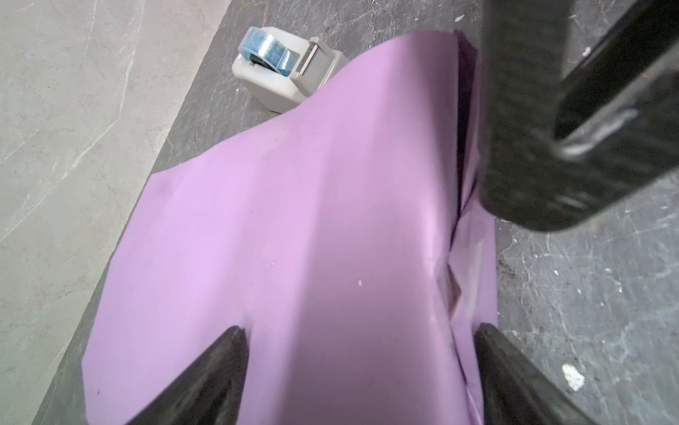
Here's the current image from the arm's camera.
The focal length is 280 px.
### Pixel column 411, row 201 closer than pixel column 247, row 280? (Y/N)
Y.

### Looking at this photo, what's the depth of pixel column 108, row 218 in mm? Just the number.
435

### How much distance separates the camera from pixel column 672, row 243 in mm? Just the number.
97

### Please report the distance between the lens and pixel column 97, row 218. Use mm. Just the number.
427

